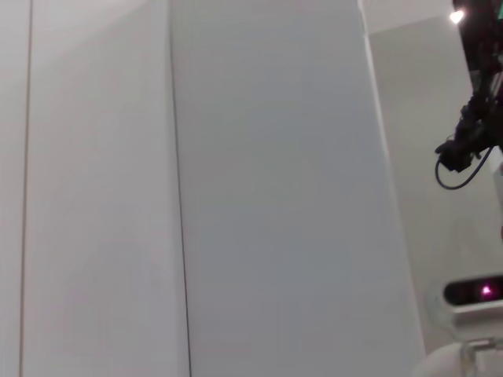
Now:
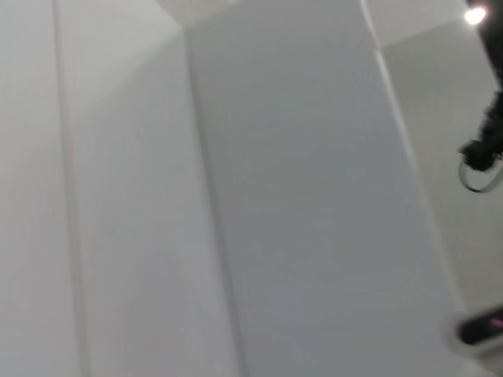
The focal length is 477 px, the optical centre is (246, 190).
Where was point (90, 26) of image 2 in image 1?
out of view
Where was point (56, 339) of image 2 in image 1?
out of view
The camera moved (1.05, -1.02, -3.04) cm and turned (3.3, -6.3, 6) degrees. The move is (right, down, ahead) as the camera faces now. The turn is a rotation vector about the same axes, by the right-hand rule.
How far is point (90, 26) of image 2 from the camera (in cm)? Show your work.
In image 1: out of view, so can't triangulate
Estimated depth ~ 65.0 cm
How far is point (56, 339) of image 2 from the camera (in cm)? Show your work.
In image 1: out of view, so can't triangulate
Estimated depth ~ 45.3 cm
